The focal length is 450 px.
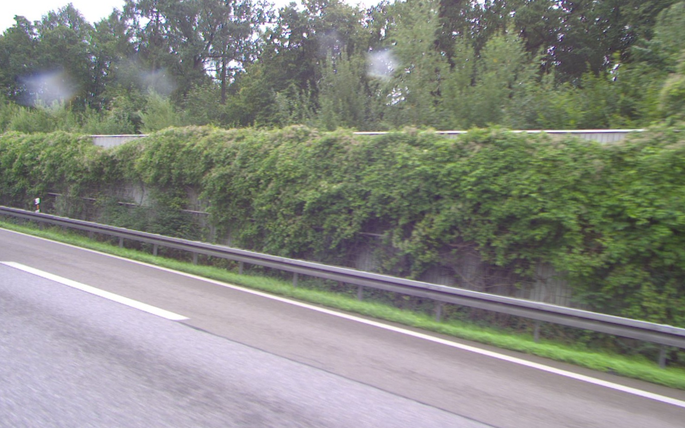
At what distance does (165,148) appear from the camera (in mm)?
16751

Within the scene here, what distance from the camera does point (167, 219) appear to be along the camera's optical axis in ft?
55.5

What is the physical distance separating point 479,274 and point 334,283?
4275 millimetres

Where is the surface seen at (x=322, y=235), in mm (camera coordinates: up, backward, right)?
(-619, -13196, -558)

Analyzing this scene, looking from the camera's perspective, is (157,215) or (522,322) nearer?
(522,322)

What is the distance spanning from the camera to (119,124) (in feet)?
79.6

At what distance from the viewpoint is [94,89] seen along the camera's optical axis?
63078mm

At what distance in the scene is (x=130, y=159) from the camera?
18504mm

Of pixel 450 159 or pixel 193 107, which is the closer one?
pixel 450 159

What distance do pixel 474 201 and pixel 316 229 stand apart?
5251 mm

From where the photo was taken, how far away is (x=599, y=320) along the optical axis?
7.40m

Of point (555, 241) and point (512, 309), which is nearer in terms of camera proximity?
point (512, 309)

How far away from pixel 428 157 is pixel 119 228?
10.7 m

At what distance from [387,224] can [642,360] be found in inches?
258

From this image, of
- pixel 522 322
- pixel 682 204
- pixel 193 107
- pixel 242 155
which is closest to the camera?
pixel 682 204

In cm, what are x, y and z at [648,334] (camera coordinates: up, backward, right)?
(-187, -692, 493)

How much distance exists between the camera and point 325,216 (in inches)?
509

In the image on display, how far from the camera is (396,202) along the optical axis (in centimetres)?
1131

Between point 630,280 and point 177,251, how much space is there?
1448cm

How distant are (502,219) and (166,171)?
12.4 meters

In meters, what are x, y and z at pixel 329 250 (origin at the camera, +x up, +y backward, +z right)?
(-1.02, -13.20, -0.36)

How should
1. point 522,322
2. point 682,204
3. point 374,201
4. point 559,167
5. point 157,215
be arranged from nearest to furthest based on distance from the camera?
point 682,204
point 559,167
point 522,322
point 374,201
point 157,215

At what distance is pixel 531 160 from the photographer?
9792 millimetres
